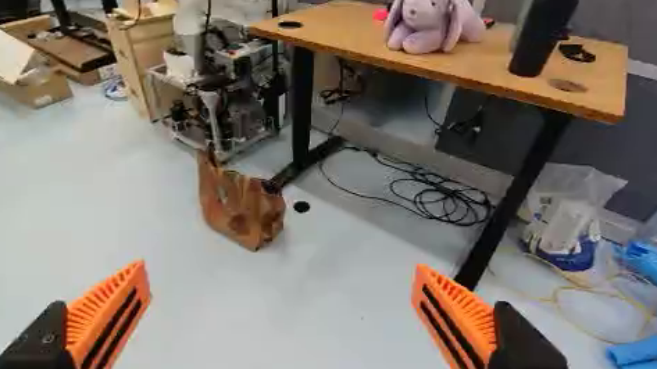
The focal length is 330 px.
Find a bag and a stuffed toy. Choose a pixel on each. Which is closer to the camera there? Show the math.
Bag: at (243, 212), depth ≈ 123.0 cm
Stuffed toy: at (428, 7), depth ≈ 82.4 cm
Depths: 82.4 < 123.0
Closer to the camera: stuffed toy
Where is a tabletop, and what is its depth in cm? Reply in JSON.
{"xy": [346, 31], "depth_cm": 108.8}
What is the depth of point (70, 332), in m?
0.125
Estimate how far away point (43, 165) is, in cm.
170.1
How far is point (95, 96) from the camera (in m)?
2.344
